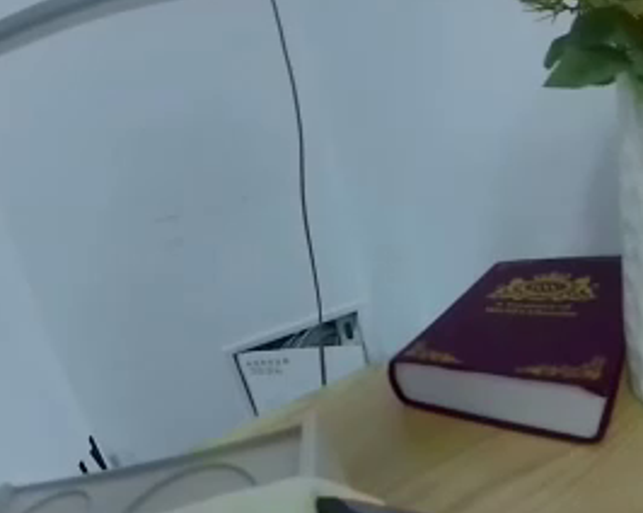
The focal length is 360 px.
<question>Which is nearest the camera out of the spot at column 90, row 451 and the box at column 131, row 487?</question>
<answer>The box at column 131, row 487.</answer>
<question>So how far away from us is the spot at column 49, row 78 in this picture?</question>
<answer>60.7 centimeters.</answer>
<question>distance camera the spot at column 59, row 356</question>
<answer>63.5 centimeters.</answer>
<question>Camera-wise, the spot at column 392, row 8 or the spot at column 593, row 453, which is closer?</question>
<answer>The spot at column 593, row 453.</answer>
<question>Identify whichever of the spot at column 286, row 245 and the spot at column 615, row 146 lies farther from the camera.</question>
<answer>The spot at column 286, row 245.</answer>
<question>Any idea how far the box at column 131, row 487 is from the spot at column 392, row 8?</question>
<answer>68.7 centimeters.</answer>
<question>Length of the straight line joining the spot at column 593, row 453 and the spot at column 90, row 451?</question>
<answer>92.2 centimeters.</answer>
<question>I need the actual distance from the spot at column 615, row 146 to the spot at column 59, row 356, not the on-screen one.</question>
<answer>94.5 centimeters.</answer>
